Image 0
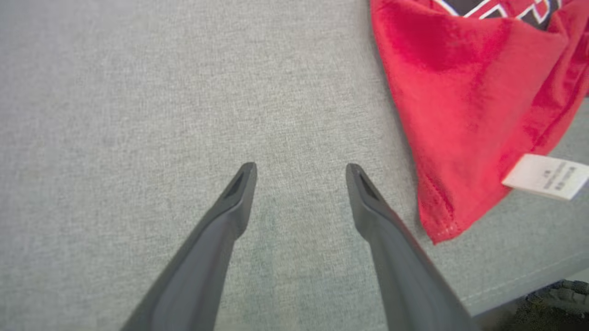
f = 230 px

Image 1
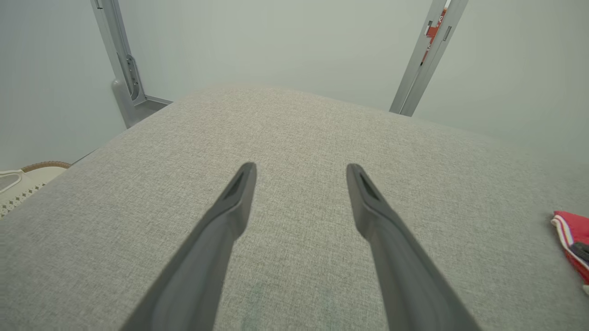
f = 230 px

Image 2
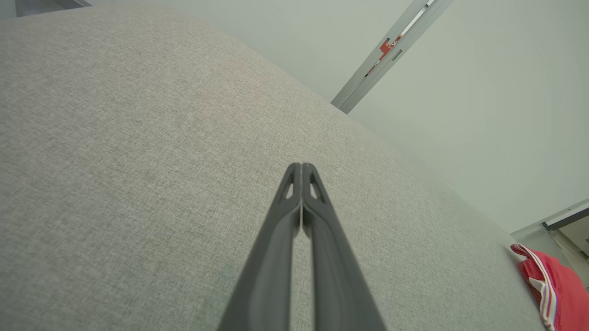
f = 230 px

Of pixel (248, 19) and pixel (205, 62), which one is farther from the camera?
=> Pixel (248, 19)
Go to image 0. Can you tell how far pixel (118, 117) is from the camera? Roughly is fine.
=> Around 155 millimeters
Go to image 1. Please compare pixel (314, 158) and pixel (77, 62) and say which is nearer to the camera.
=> Pixel (314, 158)
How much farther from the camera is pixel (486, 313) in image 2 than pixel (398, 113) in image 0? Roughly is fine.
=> 104 millimeters
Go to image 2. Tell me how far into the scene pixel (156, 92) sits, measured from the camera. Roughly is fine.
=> Around 214 millimeters
